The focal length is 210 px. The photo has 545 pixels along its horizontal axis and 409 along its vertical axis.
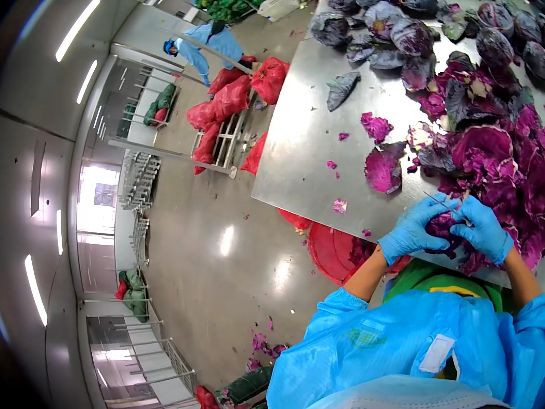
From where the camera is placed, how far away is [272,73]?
1269mm

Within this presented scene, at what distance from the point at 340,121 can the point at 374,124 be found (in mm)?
123

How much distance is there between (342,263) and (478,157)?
76.2 centimetres

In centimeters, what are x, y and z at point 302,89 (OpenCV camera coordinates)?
(10.3, -44.0, 70.7)

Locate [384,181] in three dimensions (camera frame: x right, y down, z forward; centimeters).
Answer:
(27.5, -5.6, 46.5)

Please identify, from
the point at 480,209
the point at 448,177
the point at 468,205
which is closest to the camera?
the point at 480,209

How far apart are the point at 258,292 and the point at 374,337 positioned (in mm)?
1803

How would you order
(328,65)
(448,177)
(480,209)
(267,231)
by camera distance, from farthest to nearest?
(267,231)
(328,65)
(448,177)
(480,209)

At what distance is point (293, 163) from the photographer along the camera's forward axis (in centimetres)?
69.2

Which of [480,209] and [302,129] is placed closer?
[480,209]

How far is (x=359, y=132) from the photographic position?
52.9 cm

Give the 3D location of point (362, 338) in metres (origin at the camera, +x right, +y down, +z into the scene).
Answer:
(0.111, 0.175, 0.212)

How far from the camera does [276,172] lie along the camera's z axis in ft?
2.447

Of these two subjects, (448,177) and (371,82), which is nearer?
(448,177)

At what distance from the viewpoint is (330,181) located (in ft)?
1.940

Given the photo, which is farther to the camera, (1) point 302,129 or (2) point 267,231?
(2) point 267,231

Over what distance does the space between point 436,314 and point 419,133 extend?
419mm

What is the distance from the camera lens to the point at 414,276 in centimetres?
42.9

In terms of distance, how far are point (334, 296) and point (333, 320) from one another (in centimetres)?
7.4

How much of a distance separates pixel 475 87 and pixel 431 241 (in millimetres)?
399

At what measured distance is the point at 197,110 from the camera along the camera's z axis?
2625 mm

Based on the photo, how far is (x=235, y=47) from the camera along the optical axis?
5.903 feet

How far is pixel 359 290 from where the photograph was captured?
349 millimetres
